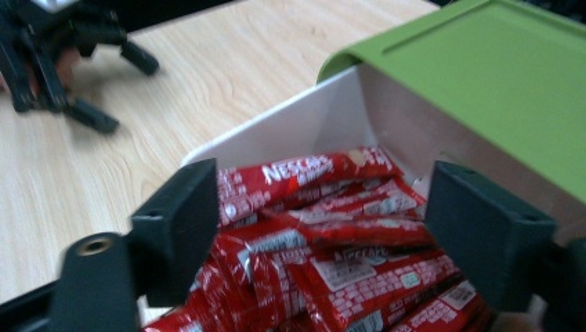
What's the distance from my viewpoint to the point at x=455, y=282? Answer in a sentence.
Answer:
The camera's distance to the point at x=455, y=282 comes out to 14.8 centimetres.
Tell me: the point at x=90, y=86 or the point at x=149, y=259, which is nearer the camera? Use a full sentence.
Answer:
From the camera's viewpoint, the closer of the point at x=90, y=86 and the point at x=149, y=259 is the point at x=149, y=259.
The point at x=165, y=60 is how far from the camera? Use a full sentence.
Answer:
In this image, the depth of the point at x=165, y=60 is roughly 36.9 centimetres.
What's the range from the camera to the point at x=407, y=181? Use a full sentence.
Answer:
In this image, the depth of the point at x=407, y=181 is roughly 20.7 centimetres.
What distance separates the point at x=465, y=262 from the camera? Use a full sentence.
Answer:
In this image, the depth of the point at x=465, y=262 is roughly 7.9 centimetres.
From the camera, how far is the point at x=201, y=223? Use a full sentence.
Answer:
Looking through the camera, the point at x=201, y=223 is about 8.2 centimetres away.
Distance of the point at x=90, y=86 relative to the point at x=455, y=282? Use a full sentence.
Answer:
A straight line from the point at x=455, y=282 to the point at x=90, y=86 would be 39.2 centimetres long.
